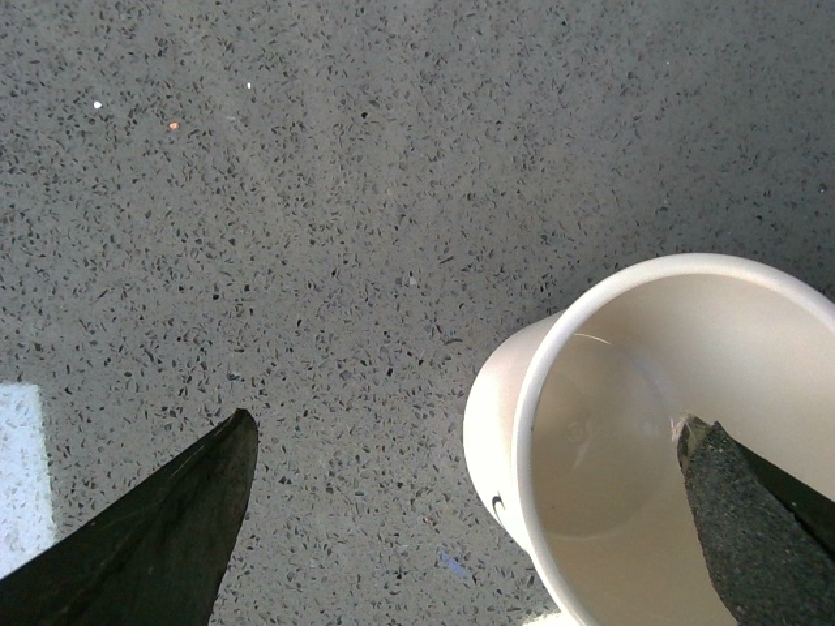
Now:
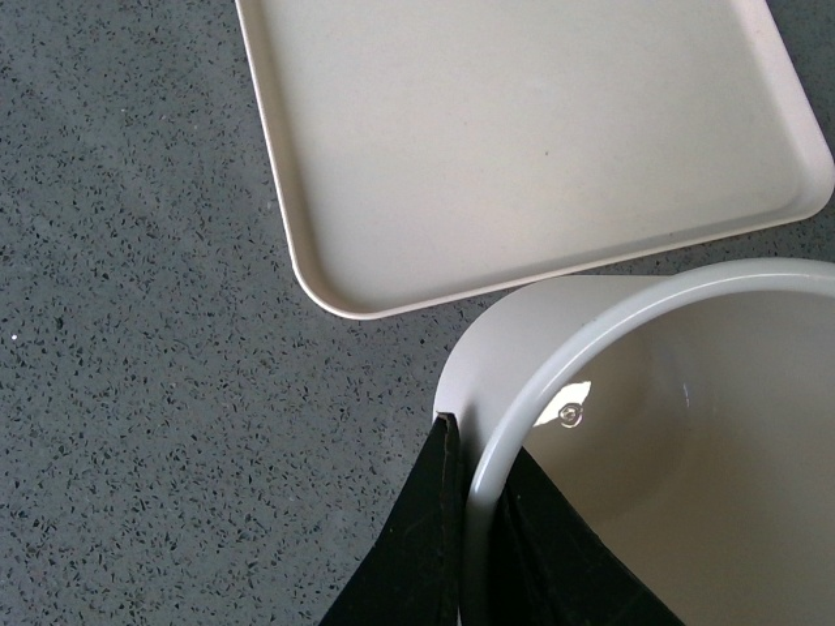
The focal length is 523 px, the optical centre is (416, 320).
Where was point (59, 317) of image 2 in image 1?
out of view
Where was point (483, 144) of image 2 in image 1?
out of view
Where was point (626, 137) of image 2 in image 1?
out of view
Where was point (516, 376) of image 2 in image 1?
moved
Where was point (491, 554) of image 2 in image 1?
on the gripper
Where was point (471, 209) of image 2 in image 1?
out of view
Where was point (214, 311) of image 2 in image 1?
out of view
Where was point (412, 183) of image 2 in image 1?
out of view
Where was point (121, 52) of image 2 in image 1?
out of view
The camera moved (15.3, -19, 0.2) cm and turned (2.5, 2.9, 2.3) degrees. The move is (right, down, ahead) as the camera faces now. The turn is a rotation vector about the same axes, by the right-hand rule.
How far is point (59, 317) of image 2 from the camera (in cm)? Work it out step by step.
Same point in image 1: out of view, so can't triangulate
Estimated depth ~ 23.7 cm
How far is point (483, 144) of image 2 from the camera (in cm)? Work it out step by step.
Same point in image 1: out of view, so can't triangulate
Estimated depth ~ 28.1 cm
